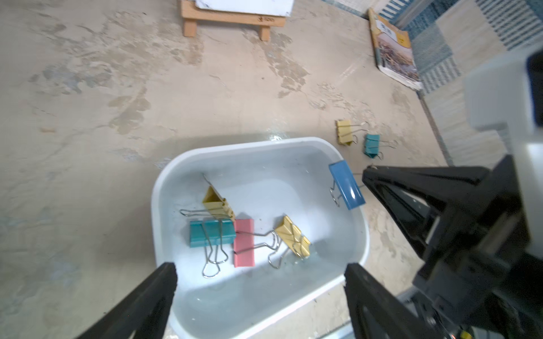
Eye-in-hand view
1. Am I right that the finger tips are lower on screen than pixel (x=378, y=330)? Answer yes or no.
No
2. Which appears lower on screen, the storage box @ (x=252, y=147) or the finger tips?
The finger tips
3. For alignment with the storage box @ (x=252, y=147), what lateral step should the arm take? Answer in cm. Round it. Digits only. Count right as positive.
-1
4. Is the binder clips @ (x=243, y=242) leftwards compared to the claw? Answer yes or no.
Yes
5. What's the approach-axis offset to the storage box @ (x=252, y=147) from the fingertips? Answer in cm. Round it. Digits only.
14
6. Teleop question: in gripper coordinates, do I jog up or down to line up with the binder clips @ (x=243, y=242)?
down
